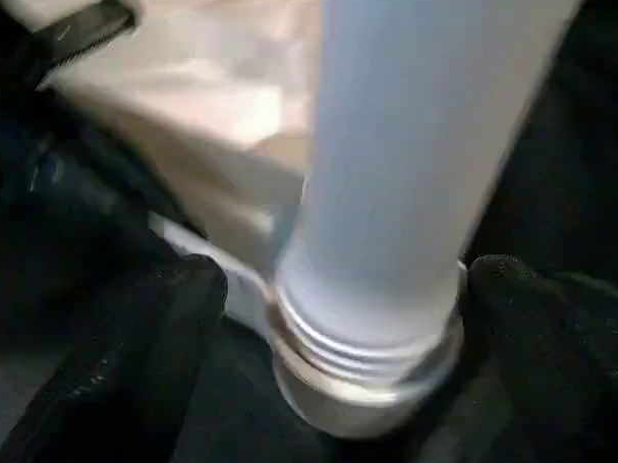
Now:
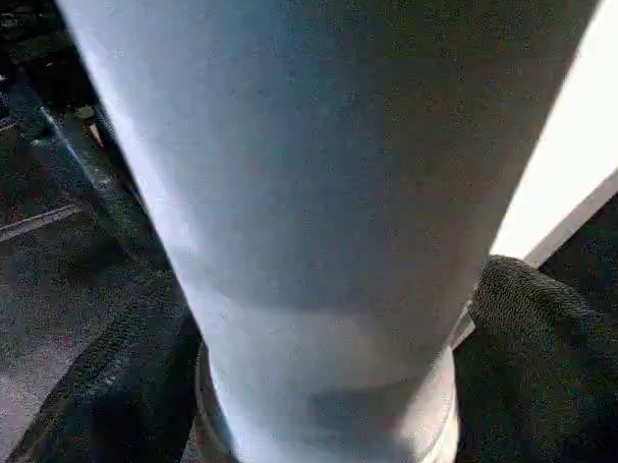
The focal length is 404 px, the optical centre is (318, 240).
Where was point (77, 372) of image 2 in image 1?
on the gripper
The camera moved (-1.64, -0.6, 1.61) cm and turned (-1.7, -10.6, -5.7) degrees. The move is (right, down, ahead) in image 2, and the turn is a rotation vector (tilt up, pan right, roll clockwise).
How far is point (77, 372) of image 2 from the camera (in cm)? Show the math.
In image 1: it moves with the camera, so can't triangulate
Depth by eye ≈ 6.2 cm
